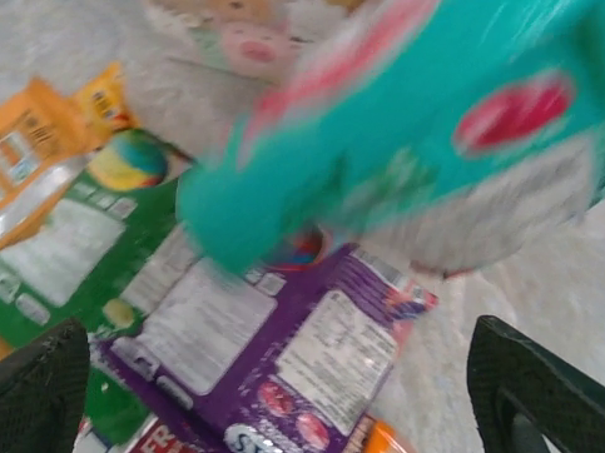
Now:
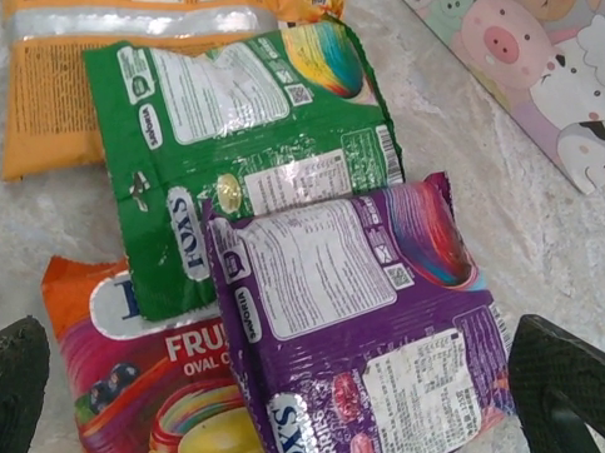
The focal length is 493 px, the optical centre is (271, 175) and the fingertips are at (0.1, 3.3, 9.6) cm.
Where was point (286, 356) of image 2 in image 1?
[216, 402]
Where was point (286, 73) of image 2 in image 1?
[105, 198]
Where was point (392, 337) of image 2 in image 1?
[286, 332]
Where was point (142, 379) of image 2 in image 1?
out of view
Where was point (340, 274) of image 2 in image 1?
[226, 314]
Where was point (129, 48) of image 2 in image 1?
out of view
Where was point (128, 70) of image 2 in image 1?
out of view
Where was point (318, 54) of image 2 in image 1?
[124, 163]
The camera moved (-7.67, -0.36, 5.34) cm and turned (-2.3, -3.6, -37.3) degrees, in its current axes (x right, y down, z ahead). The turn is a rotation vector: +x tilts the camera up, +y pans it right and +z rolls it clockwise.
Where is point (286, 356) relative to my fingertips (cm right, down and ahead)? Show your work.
Match in image 1: (216, 402)
Lens distortion: small
With the camera's turn undone = (216, 402) rotated by (2.3, 3.6, 37.3) degrees = (129, 310)
Shift in x = 129 - 286 = -157 px
Pixels from centre = 129 - 271 = -142 px
Depth = (focal length * move right - pixels from centre * move ahead) / shift = (493 * (-7.67) - (-142) * 5.34) / (-157) = (-3781.31 - (-758.28)) / (-157) = -3023.03 / (-157) = 19.3 cm
Right of the camera = (x - centre x) * depth / focal length = (286 - 271) * 19.3 / 493 = 0.6 cm
Down from the camera = (y - centre y) * depth / focal length = (356 - 175) * 19.3 / 493 = 7.1 cm
From the fingertips = (right, down, depth) - fingertips = (0.6, 7.1, 19.3) - (0.1, 3.3, 9.6) = (0.5, 3.8, 9.7) cm
Between the fingers? no
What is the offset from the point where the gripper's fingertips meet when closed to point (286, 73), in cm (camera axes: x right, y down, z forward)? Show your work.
Match in image 1: (105, 198)
Lens distortion: small
With the camera's turn undone = (105, 198) rotated by (2.3, 3.6, 37.3) degrees = (162, 85)
Shift in x = 162 - 286 = -124 px
Pixels from centre = 162 - 271 = -109 px
Depth = (focal length * move right - pixels from centre * move ahead) / shift = (493 * (-7.67) - (-109) * 5.34) / (-124) = (-3781.31 - (-582.06)) / (-124) = -3199.25 / (-124) = 25.8 cm
Right of the camera = (x - centre x) * depth / focal length = (286 - 271) * 25.8 / 493 = 0.8 cm
Down from the camera = (y - centre y) * depth / focal length = (73 - 175) * 25.8 / 493 = -5.3 cm
From the fingertips = (right, down, depth) - fingertips = (0.8, -5.3, 25.8) - (0.1, 3.3, 9.6) = (0.7, -8.6, 16.2) cm
Between the fingers? no
